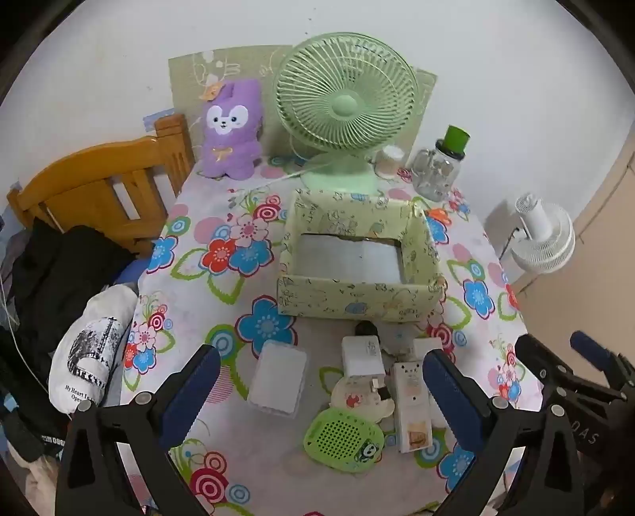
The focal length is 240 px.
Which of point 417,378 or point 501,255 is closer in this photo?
point 417,378

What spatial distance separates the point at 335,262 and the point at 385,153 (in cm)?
31.3

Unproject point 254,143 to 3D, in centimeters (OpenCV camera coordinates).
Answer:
(-13.6, -27.8, 44.2)

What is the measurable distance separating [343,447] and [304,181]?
482 mm

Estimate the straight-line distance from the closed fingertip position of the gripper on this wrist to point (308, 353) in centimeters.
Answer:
18.8

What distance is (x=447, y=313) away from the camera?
0.36 m

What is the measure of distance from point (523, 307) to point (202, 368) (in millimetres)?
1630

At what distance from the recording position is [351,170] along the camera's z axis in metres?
0.50

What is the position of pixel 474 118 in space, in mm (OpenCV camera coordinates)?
(413, -426, 451)

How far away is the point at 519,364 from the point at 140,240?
1.11 metres

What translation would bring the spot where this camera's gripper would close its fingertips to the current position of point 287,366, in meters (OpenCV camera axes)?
(-0.037, 0.068, 0.136)

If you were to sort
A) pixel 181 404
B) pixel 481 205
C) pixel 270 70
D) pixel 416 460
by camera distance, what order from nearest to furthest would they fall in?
pixel 181 404 < pixel 416 460 < pixel 270 70 < pixel 481 205

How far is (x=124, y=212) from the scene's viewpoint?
1.931 feet

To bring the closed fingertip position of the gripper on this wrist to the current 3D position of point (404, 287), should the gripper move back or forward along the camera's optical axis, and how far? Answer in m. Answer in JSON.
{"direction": "forward", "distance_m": 0.126}

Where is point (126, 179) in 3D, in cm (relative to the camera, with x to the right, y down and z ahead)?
(-53.7, -27.1, 47.8)

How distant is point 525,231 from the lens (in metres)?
0.60

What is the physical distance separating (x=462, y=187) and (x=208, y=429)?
88.0 centimetres

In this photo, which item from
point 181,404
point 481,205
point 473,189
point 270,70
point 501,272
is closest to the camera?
point 181,404

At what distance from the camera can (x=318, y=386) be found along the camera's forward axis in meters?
0.28

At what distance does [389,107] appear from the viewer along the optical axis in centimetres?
27.2

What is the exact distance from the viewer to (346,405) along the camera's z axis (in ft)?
0.87

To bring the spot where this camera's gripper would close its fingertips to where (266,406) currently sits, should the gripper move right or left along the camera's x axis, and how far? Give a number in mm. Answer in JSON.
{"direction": "left", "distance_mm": 59}

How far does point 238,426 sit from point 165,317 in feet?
0.61

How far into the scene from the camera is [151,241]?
69.3 centimetres

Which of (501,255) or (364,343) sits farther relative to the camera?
(501,255)

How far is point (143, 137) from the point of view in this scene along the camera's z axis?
1.315 feet

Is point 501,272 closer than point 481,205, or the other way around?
point 501,272
